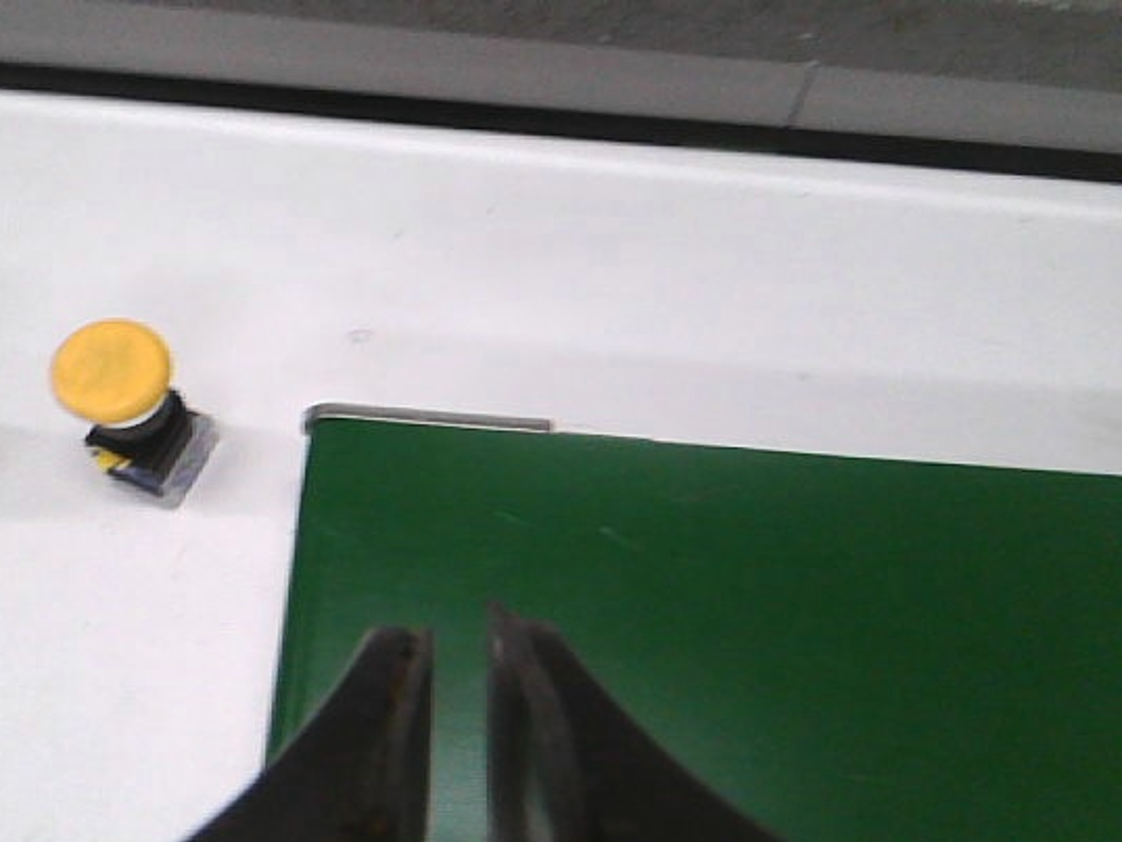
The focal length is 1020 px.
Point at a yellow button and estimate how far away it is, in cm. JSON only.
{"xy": [111, 366], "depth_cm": 33.3}
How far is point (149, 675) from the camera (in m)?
0.361
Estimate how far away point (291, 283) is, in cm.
43.4
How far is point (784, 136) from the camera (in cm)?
47.0
